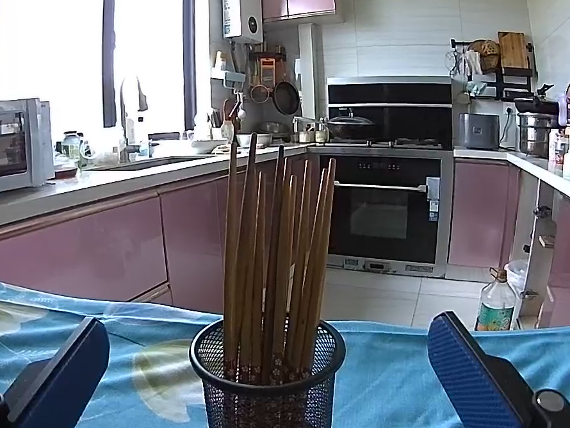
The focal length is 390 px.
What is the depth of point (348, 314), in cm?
189.6
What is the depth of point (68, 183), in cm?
106.8
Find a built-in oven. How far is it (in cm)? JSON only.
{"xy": [393, 197], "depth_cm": 227.2}
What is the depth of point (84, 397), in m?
0.084
